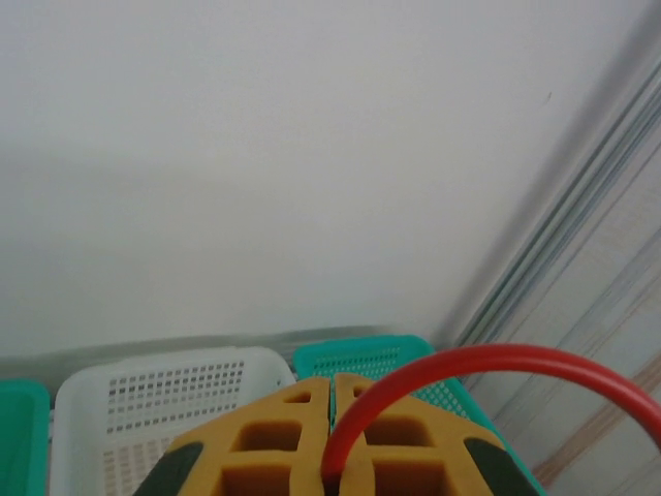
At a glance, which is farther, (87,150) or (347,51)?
(347,51)

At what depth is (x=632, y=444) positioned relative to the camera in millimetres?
608

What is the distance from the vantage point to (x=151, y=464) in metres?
0.48

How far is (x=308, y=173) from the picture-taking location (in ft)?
1.67

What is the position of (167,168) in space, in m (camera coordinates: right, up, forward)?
(-0.171, 0.082, 0.433)

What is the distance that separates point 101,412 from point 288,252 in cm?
29.9

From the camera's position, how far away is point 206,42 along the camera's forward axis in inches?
14.90

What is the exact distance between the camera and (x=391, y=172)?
0.56m

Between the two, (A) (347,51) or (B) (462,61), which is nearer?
(A) (347,51)

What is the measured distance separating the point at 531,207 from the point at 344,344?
0.44 metres

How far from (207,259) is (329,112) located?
242mm

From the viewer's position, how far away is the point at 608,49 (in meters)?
0.60

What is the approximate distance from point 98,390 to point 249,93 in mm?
370

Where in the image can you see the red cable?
(496, 359)

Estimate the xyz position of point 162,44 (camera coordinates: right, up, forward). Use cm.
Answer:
(-15.0, 18.3, 36.5)

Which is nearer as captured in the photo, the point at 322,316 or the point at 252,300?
the point at 252,300

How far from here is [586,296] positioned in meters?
0.67

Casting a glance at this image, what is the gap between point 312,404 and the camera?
2.98 inches
